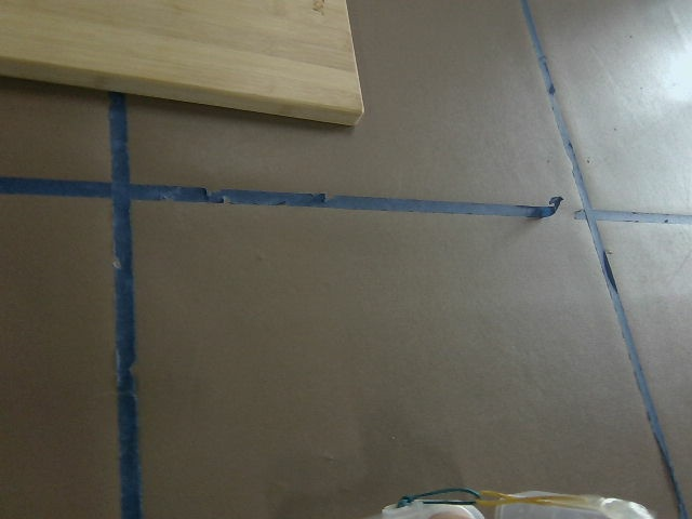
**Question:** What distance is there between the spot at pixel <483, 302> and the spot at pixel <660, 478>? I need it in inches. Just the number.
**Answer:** 8.1

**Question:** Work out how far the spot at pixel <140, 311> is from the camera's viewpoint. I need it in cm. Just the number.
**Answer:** 28.2

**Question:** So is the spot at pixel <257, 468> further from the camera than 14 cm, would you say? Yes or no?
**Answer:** Yes.

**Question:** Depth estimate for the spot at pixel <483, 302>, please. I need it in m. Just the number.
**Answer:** 0.385

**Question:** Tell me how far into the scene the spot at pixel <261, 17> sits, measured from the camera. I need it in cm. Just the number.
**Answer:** 36.5

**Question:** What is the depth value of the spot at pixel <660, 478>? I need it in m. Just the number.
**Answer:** 0.401

